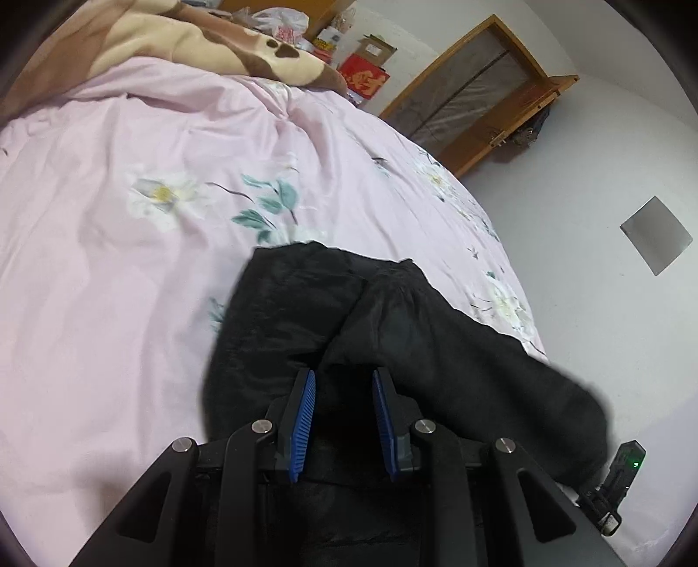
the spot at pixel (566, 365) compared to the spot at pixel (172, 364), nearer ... the spot at pixel (172, 364)
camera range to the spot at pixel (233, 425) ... 139 millimeters
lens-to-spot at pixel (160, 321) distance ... 166 millimeters
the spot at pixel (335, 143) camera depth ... 420 millimeters
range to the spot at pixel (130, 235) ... 173 millimeters
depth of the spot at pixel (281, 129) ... 394 millimeters
